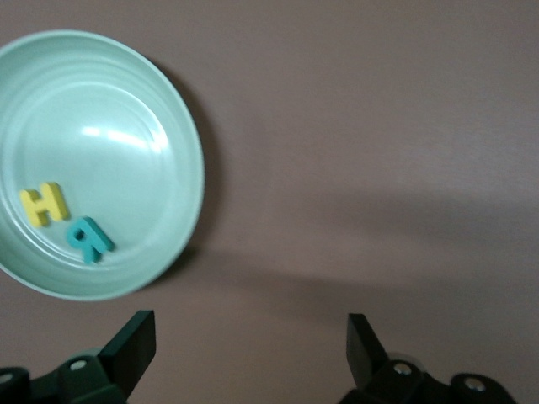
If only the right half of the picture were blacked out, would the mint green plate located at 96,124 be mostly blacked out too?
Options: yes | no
no
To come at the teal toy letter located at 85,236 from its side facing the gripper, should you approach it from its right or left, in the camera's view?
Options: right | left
right
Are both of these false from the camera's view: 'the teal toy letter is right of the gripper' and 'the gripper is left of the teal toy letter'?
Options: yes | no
yes
